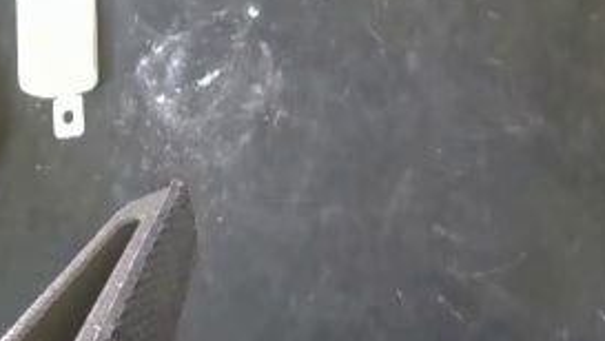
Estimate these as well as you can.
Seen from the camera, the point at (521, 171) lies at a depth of 28.3 centimeters.
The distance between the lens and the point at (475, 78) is 29.6 centimeters.
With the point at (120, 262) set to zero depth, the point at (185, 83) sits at 23.5 centimeters.
